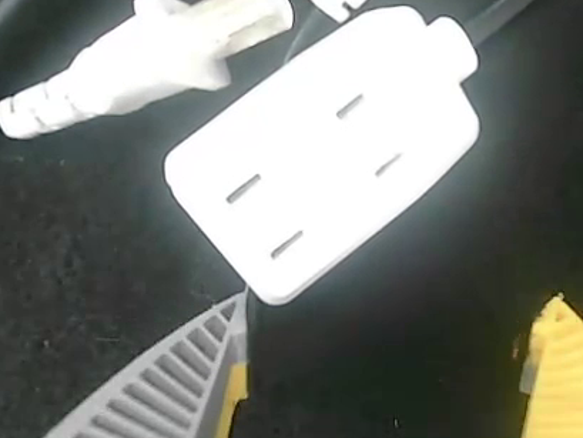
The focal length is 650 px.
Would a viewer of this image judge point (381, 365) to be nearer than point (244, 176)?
No

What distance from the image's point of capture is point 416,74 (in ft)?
0.345

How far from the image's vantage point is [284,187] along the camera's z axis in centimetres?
10.4

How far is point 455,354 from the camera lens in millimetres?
137

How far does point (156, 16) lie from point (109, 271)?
0.174 ft

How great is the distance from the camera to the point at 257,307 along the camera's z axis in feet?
0.437

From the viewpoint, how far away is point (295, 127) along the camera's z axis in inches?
4.03

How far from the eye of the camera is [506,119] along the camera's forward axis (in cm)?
12.7

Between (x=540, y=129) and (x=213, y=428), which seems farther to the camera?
(x=540, y=129)

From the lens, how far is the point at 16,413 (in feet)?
0.449

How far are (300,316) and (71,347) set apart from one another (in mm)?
47

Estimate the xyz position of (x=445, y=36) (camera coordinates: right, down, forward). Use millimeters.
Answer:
(26, -31, 111)

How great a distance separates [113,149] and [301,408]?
0.066 m

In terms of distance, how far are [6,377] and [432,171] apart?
9.5 cm

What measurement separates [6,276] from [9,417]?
3.0 cm

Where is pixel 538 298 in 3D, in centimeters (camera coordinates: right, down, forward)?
(5.2, 1.7, 13.5)

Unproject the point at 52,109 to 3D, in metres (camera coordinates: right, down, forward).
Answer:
(-0.041, -0.019, 0.114)

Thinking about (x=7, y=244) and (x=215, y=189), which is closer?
(x=215, y=189)

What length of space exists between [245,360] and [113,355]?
3.3 centimetres

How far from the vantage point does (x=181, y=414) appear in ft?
0.317

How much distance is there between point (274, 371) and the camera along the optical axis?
0.448ft
